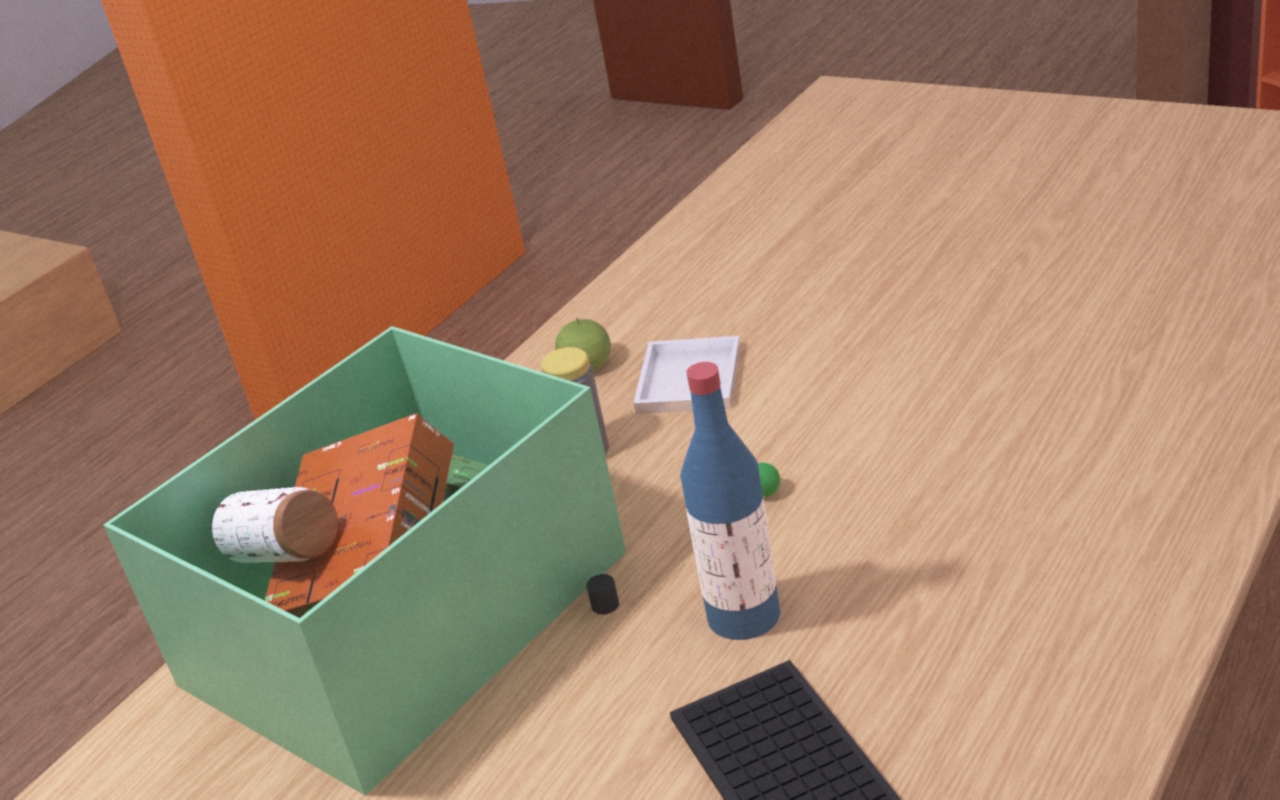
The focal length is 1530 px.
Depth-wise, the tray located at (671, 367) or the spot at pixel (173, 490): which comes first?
The spot at pixel (173, 490).

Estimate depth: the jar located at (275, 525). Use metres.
1.49 m.

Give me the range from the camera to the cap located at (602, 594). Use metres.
1.59 m.

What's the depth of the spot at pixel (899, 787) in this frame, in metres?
1.35 m.

